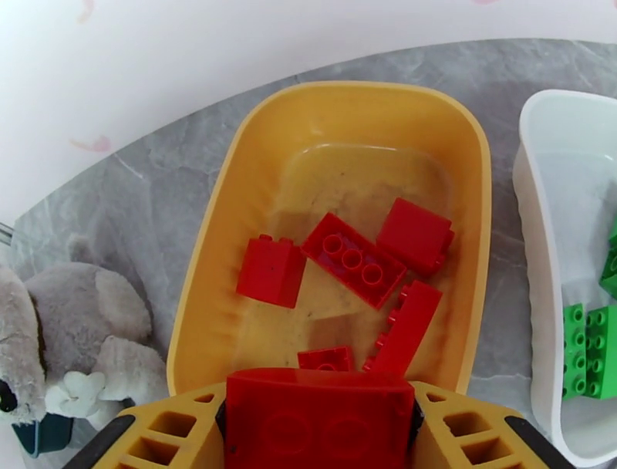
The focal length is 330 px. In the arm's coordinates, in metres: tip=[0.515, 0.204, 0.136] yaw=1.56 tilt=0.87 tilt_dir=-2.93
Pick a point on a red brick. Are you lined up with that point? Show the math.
Red brick: pixel (320, 413)
Spot straight below the gripper: (324, 398)
Gap right in the picture ≈ 0.005 m
Gap up in the picture ≈ -0.001 m
Picture right, in the arm's axes = (cos(yaw), sin(yaw)) = (cos(1.56), sin(1.56)) = (0.011, 1.000)
Picture up, in the arm's axes = (-sin(yaw), cos(yaw)) = (-1.000, 0.011)
Move = gap right * picture right + gap up * picture up = 0.005 * (0.011, 1.000) + (-0.001) * (-1.000, 0.011) = (0.001, 0.005) m
Target = tip + move = (0.515, 0.204) + (0.001, 0.005) = (0.516, 0.209) m
Length of the move = sqrt(0.001^2 + 0.005^2) = 0.005 m
Lined up (within 0.02 m)? 0.005 < 0.02, so yes
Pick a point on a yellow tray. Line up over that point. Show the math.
Yellow tray: pixel (203, 270)
Spot straight below the gripper: (324, 398)
Gap right in the picture ≈ -0.091 m
Gap up in the picture ≈ 0.063 m
Picture right, in the arm's axes = (cos(yaw), sin(yaw)) = (cos(1.56), sin(1.56)) = (0.011, 1.000)
Picture up, in the arm's axes = (-sin(yaw), cos(yaw)) = (-1.000, 0.011)
Move = gap right * picture right + gap up * picture up = -0.091 * (0.011, 1.000) + 0.063 * (-1.000, 0.011) = (-0.064, -0.090) m
Target = tip + move = (0.515, 0.204) + (-0.064, -0.090) = (0.451, 0.114) m
Length of the move = sqrt((-0.064)^2 + (-0.090)^2) = 0.110 m
Lined up to begin with (within 0.02 m)? 0.110 >= 0.02, so no
